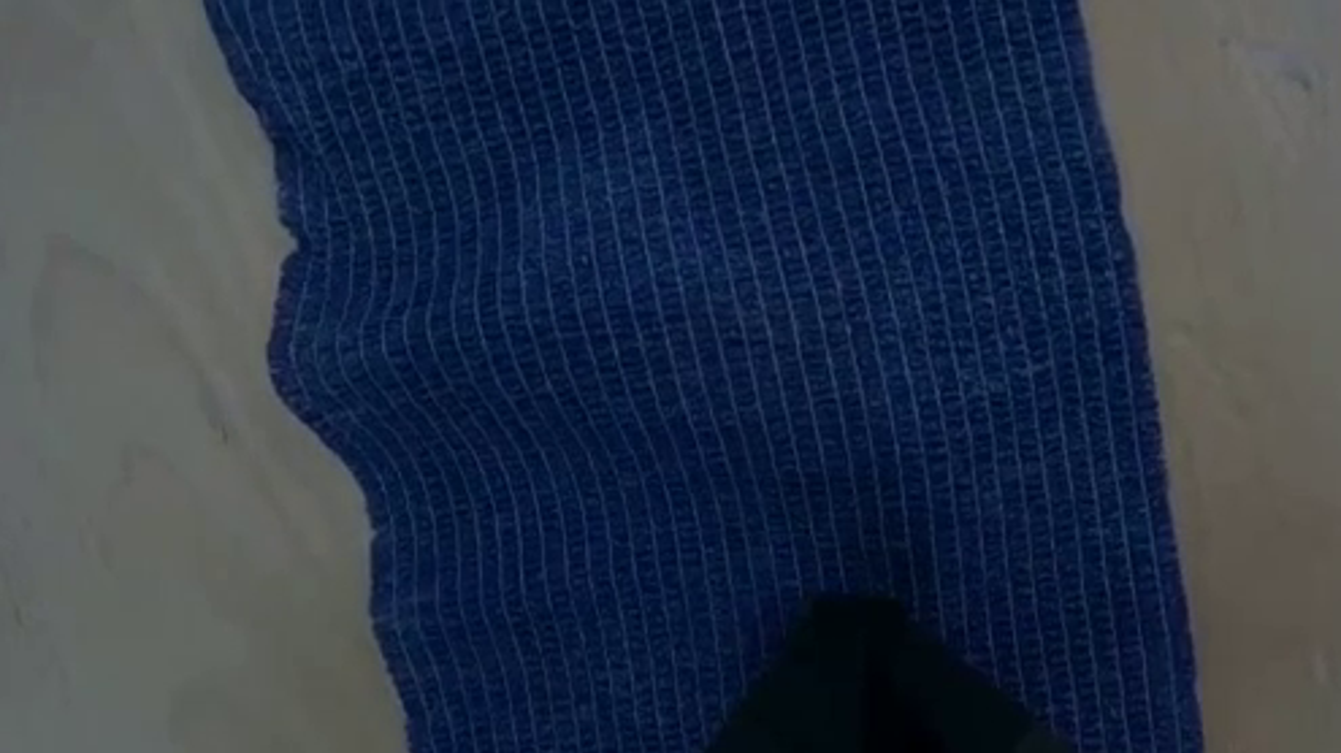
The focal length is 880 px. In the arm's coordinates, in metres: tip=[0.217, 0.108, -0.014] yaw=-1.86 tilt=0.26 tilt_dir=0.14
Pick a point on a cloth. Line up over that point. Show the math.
Cloth: pixel (711, 356)
Spot straight below the gripper: (864, 637)
Gap right in the picture ~ -0.018 m
Gap up in the picture ~ 0.034 m
Picture right, in the arm's axes = (cos(yaw), sin(yaw)) = (cos(-1.86), sin(-1.86)) = (-0.285, -0.958)
Picture up, in the arm's axes = (-sin(yaw), cos(yaw)) = (0.958, -0.285)
Move = gap right * picture right + gap up * picture up = -0.018 * (-0.285, -0.958) + 0.034 * (0.958, -0.285) = (0.038, 0.008) m
Target = tip + move = (0.217, 0.108) + (0.038, 0.008) = (0.255, 0.116) m
Distance to move = sqrt(0.038**2 + 0.008**2) = 0.039 m
Already lined up (within 0.02 m)? 0.039 >= 0.02, so no
